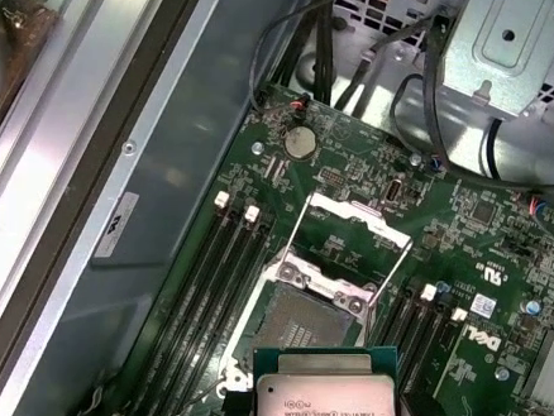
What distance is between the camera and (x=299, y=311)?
0.309 metres

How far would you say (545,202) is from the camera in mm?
308

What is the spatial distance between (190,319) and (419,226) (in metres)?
0.154

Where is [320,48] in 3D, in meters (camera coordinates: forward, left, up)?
(0.336, -0.030, 0.108)

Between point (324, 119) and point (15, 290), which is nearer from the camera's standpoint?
point (15, 290)

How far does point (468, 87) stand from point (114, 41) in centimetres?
25.4

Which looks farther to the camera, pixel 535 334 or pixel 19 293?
pixel 535 334

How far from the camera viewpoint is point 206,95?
0.243 meters

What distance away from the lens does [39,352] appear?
17.0 cm

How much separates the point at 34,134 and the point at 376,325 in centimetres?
27.3

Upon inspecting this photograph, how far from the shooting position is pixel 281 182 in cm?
32.1

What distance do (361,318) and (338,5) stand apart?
201 millimetres

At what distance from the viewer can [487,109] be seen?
0.240 m

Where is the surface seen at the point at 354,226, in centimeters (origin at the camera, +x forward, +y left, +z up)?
(31.4, -4.9, -1.2)

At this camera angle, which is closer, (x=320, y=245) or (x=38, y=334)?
(x=38, y=334)

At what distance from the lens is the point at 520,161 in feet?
1.065

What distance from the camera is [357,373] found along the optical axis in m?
0.149

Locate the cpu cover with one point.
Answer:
(354, 214)
